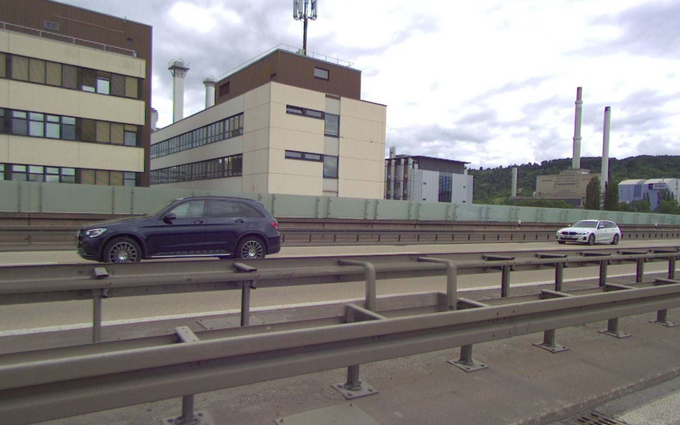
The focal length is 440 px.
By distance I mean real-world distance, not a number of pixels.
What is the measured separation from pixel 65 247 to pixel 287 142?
2957cm

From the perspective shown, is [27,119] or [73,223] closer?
[73,223]

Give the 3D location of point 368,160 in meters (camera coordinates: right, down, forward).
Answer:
(3.01, -5.41, 48.13)

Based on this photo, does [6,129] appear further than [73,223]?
Yes

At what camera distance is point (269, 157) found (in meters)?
40.5

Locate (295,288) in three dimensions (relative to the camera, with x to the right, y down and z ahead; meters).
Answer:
(-0.72, 1.18, 7.10)

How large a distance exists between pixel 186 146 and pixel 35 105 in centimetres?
2229

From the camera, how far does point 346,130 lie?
151 feet

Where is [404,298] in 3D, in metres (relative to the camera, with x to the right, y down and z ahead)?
(0.86, 1.12, 5.99)

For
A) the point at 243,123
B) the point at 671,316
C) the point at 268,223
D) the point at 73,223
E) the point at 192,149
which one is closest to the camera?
the point at 671,316

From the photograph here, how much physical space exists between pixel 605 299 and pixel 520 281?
298 cm

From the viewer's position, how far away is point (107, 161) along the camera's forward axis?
3892cm

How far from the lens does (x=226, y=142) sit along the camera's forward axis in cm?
4735

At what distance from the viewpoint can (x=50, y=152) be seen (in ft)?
119

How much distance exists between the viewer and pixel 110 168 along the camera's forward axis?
3919 centimetres

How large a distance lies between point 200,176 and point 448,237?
122ft

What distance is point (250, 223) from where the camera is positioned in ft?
35.0

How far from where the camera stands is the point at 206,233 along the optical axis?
32.6 ft

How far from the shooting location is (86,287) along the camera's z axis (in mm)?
3842

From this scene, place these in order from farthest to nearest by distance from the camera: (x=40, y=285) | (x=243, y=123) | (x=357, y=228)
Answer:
(x=243, y=123)
(x=357, y=228)
(x=40, y=285)

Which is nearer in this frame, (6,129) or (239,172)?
(6,129)

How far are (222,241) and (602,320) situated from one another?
7585mm

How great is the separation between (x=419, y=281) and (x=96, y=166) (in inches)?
1515
